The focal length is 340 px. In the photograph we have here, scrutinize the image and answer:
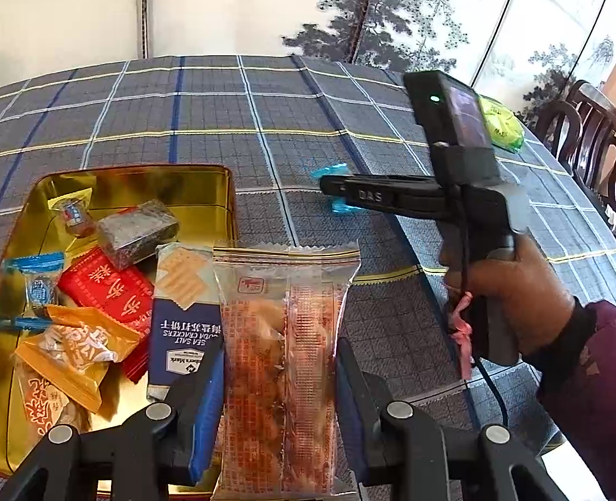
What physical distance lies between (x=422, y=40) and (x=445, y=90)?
30.29 inches

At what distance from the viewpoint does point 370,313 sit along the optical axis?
0.264m

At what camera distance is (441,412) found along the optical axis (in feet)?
0.725

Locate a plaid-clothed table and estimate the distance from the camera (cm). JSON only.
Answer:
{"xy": [228, 120], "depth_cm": 39.6}

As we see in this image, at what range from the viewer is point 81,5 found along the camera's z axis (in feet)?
1.468

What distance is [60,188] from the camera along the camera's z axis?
0.745 feet

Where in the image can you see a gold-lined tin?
[222, 196]

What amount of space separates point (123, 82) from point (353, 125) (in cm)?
36.4

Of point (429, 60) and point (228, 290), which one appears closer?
point (228, 290)

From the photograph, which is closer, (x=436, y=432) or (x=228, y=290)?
(x=436, y=432)

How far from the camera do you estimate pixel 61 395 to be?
5.92 inches

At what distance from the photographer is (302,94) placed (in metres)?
0.480

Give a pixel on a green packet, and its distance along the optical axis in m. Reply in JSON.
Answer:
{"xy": [504, 128], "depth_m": 0.520}

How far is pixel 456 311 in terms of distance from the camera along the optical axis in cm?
23.2

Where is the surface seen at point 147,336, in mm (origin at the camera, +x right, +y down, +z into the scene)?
(-102, 54, 192)

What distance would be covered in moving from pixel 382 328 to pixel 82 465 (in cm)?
23.3

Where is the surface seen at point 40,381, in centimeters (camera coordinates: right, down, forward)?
(-16.6, 8.1, 14.9)

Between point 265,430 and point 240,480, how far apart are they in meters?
0.021

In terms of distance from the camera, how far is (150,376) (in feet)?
0.553

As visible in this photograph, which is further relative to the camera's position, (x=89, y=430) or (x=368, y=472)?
(x=89, y=430)
